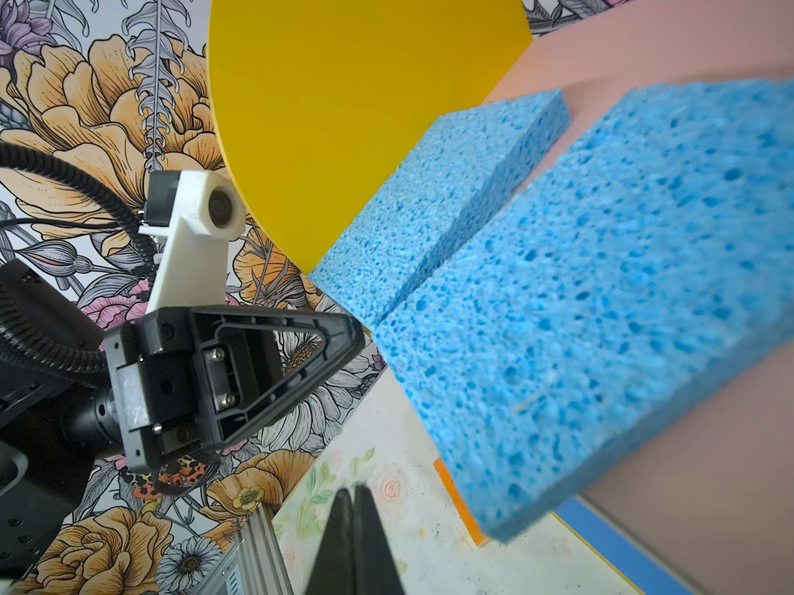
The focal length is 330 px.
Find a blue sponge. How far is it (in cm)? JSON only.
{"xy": [657, 263], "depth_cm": 7.7}
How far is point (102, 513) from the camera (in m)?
0.583
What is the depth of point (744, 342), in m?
0.062
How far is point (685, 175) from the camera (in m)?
0.084
